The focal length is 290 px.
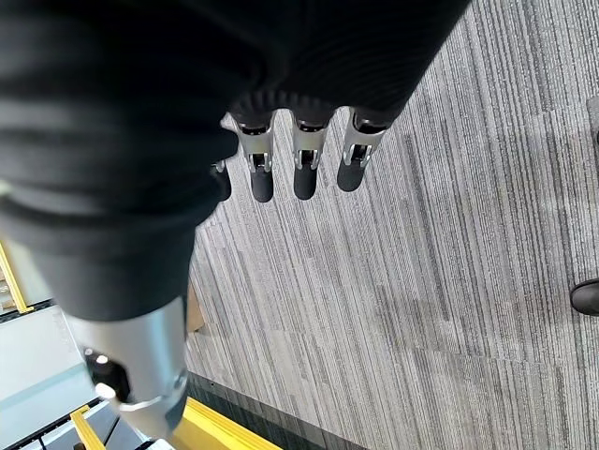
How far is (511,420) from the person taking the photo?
1.909ft

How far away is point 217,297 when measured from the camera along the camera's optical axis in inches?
44.57

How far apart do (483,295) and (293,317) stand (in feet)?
1.642

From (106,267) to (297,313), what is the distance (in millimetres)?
845

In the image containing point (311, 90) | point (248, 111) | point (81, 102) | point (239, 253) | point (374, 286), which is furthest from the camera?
point (239, 253)

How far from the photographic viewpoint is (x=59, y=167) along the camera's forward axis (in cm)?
4.6

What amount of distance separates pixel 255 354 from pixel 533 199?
94.7 cm

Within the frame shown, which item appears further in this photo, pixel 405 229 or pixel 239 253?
pixel 239 253

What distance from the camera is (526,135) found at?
42.1 centimetres

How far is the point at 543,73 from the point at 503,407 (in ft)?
1.941

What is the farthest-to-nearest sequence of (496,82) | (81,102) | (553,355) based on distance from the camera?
(553,355) → (496,82) → (81,102)

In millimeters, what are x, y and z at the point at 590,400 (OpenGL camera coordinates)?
(512, -271, -483)

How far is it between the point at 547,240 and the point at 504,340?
0.666ft

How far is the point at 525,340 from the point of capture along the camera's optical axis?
51.7 centimetres

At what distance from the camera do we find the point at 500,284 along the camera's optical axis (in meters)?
0.510

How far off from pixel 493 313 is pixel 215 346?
107.0cm

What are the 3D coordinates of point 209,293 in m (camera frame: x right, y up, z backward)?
(-0.301, -0.216, -1.168)

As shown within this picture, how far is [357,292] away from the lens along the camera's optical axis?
2.315 ft

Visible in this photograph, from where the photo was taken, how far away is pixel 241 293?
1.023 m

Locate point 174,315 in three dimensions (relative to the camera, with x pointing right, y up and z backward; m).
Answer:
(-0.026, -0.018, -0.068)

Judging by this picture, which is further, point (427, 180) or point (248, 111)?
point (427, 180)

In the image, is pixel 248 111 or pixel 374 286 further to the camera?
pixel 374 286

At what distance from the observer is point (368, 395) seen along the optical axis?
0.805m
